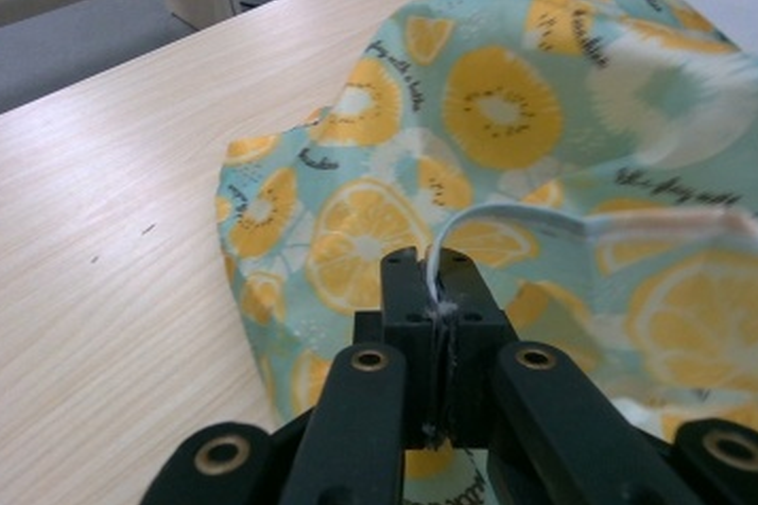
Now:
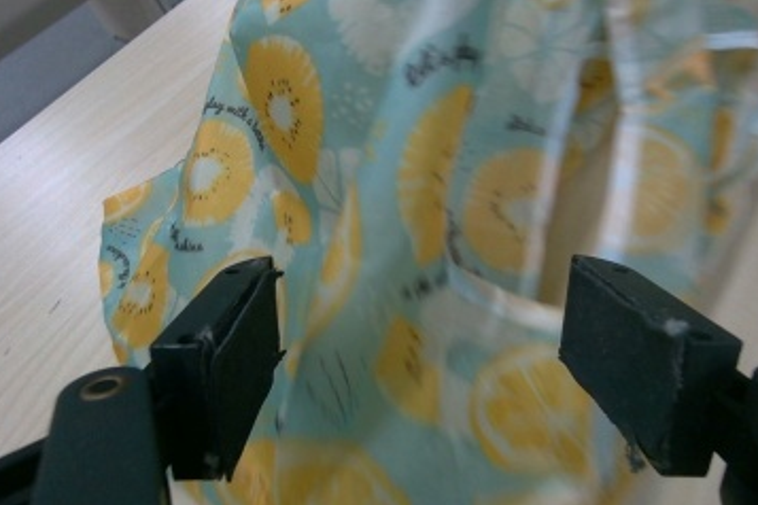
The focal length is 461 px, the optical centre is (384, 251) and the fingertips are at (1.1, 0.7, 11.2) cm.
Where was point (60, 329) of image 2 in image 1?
[155, 249]
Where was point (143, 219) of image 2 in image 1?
[267, 166]
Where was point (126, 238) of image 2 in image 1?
[248, 181]
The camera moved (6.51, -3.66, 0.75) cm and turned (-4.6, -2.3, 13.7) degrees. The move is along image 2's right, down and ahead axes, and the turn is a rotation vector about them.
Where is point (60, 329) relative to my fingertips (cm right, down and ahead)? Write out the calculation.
Same point in image 1: (155, 249)
Lens distortion: small
Without the rotation = (155, 249) rotated by (4.6, 2.3, -13.7) degrees = (179, 264)
Shift in x = 179 - 60 = 119 px
Pixels from centre = 179 - 384 = -205 px
Depth = (focal length · move right - pixels from centre · move ahead) / shift = (461 · 6.51 - (-205) · 0.75) / 119 = (3001.11 - (-153.75)) / 119 = 3154.86 / 119 = 26.5 cm
Right of the camera ≈ -18.8 cm
Down from the camera ≈ 4.6 cm
From the fingertips = (right, down, depth) - fingertips = (-18.8, 4.6, 26.5) - (1.1, 0.7, 11.2) = (-19.9, 3.9, 15.3) cm
If I closed now, would that point be between the fingertips? no
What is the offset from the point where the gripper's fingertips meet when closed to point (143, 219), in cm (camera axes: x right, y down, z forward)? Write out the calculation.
Same point in image 1: (267, 166)
Lens distortion: small
Without the rotation = (267, 166) rotated by (4.6, 2.3, -13.7) degrees = (263, 157)
Shift in x = 263 - 143 = 120 px
Pixels from centre = 263 - 384 = -121 px
Depth = (focal length · move right - pixels from centre · move ahead) / shift = (461 · 6.51 - (-121) · 0.75) / 120 = (3001.11 - (-90.75)) / 120 = 3091.86 / 120 = 25.8 cm
Right of the camera = (x - centre x) · depth / focal length = (143 - 384) · 25.8 / 461 = -13.5 cm
Down from the camera = (y - centre y) · depth / focal length = (219 - 251) · 25.8 / 461 = -1.8 cm
From the fingertips = (right, down, depth) - fingertips = (-13.5, -1.8, 25.8) - (1.1, 0.7, 11.2) = (-14.6, -2.5, 14.6) cm
If I closed now, would that point be between the fingertips? no
